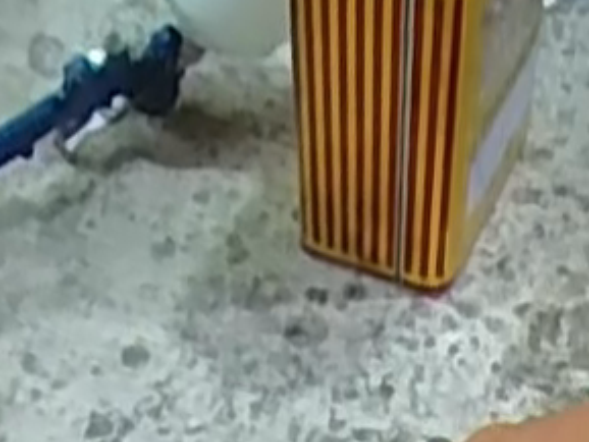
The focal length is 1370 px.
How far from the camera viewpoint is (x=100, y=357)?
804 millimetres

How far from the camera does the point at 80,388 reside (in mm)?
790

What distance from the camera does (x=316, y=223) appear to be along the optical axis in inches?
32.55

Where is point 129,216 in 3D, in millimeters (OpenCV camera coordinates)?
(-103, -3, 877)

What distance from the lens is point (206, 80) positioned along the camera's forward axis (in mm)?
945

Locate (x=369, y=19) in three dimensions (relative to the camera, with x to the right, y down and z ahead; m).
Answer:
(0.038, -0.102, 0.689)

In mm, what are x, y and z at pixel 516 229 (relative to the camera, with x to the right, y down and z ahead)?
(139, 5, 848)

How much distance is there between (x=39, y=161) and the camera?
2.958 feet

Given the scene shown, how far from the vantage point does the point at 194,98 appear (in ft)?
3.086

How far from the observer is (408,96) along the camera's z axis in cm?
73.0

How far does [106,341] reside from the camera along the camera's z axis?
81.0cm

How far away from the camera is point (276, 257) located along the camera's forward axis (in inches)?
33.38

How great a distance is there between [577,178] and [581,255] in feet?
0.209
